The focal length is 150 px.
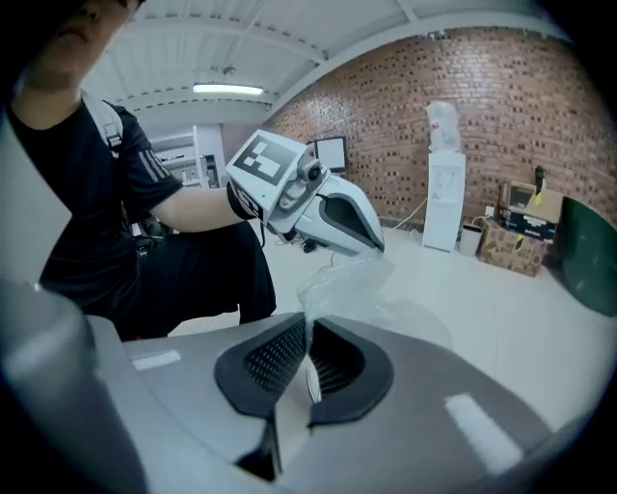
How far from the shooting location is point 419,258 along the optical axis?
1005 mm

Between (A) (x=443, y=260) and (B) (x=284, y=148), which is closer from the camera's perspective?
(B) (x=284, y=148)

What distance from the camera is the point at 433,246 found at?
1.10 metres

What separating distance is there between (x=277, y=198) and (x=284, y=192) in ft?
0.06

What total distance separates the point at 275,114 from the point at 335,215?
3.69 m

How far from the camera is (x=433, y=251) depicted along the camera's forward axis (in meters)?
1.06

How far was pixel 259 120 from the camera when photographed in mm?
2816

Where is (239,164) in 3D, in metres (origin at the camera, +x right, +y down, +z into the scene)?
(-0.074, -0.081, 0.135)

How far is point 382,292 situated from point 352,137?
194.5cm

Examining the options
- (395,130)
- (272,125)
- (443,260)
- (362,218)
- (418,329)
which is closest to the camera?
(362,218)

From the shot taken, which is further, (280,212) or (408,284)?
(408,284)

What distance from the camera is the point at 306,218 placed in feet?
0.54

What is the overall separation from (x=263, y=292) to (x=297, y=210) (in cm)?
36.2

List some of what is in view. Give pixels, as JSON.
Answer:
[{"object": "bag", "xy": [346, 281]}]

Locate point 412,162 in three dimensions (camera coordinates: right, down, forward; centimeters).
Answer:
(113.9, -87.0, 129.2)

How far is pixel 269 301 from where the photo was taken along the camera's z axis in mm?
467

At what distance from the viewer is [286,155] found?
145mm

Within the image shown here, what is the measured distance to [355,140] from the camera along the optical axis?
1.67 metres
